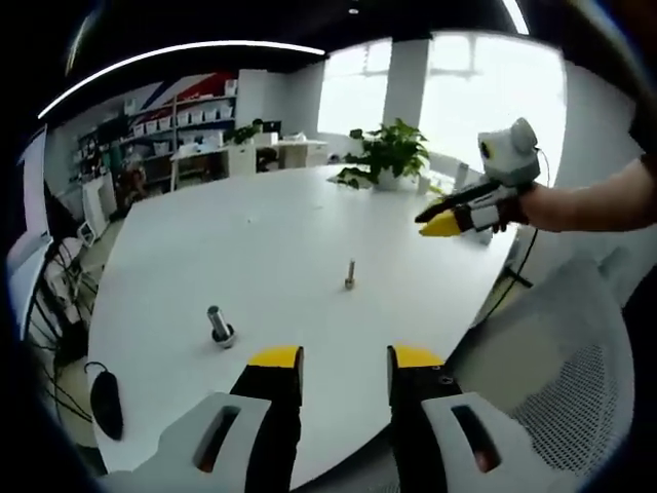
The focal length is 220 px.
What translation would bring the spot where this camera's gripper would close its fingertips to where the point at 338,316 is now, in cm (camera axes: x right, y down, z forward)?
(-0.4, 5.7, 22.0)

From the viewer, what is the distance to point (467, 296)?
411mm

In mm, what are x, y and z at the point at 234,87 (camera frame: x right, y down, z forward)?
(-2539, -3841, 3556)

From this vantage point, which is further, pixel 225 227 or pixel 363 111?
pixel 363 111

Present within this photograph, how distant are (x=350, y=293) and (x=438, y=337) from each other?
179 mm

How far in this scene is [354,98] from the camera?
2976 millimetres

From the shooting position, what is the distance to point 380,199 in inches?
35.10

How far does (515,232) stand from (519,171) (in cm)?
93.4

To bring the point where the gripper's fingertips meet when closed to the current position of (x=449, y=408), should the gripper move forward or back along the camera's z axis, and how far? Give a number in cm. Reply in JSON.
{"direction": "back", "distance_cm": 7.2}

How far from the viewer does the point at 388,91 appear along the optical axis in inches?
95.20

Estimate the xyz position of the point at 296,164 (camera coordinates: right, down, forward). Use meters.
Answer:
(-0.760, -1.417, 3.318)

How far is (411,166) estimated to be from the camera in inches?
36.14

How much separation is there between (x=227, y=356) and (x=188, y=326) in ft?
0.317

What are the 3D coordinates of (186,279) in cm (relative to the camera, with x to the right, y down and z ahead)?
(-32.0, 5.9, 36.0)

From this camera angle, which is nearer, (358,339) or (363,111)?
(358,339)

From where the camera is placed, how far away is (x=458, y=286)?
0.440 metres

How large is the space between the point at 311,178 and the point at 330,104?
3.320 m

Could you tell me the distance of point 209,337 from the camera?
0.269m

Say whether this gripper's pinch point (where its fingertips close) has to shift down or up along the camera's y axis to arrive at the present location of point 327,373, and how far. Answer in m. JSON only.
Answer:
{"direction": "down", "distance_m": 0.112}

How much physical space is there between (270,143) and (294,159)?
0.645 m

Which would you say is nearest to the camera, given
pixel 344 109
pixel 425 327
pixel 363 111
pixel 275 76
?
pixel 425 327

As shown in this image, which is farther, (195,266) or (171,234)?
(171,234)

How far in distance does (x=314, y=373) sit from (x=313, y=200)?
0.644 meters

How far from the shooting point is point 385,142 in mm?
905

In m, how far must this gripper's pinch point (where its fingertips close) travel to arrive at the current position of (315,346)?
0.193

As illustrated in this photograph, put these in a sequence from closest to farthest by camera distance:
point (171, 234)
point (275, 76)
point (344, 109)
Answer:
point (171, 234), point (344, 109), point (275, 76)

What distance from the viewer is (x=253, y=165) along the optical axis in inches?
104.14
